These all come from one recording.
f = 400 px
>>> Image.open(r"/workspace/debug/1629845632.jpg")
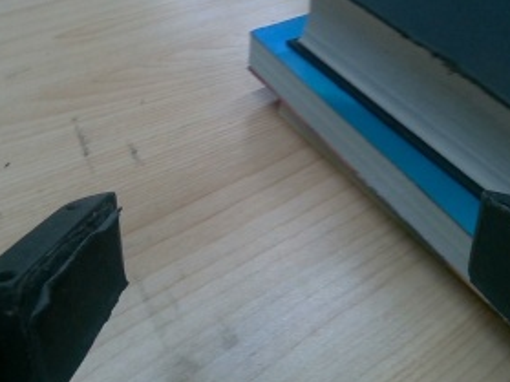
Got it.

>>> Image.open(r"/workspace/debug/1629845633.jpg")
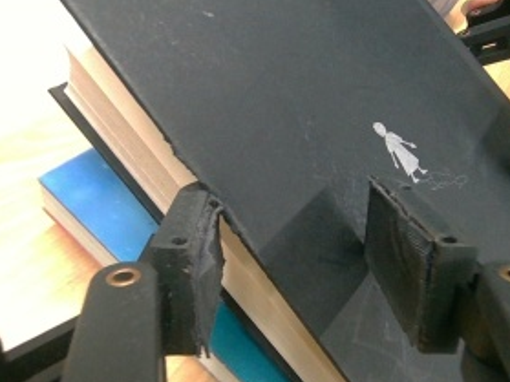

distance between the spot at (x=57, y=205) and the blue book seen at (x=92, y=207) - 17 mm.
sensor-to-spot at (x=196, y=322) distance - 69 mm.
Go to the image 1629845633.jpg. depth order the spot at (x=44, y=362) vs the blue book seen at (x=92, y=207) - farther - The blue book seen at (x=92, y=207).
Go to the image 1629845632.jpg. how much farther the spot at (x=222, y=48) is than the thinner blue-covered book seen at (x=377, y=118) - 85 mm.
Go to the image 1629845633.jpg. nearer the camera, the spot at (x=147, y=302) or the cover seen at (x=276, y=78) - The spot at (x=147, y=302).
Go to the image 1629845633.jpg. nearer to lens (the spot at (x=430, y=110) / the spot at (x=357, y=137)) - The spot at (x=357, y=137).
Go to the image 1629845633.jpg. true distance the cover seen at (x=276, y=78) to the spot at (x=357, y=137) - 31 mm.
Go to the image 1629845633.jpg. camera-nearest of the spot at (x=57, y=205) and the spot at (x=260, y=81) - The spot at (x=260, y=81).
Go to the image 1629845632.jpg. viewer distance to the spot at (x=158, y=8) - 271 mm.
